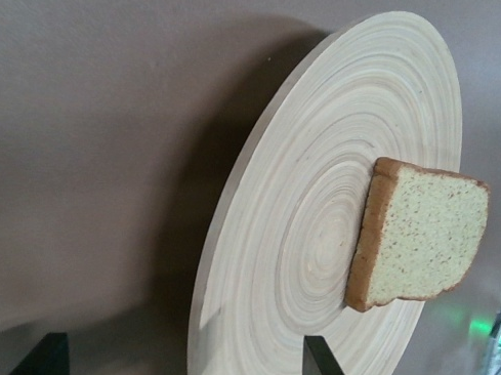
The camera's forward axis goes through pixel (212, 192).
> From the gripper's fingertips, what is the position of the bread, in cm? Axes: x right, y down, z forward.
[17.7, -2.9, 14.8]
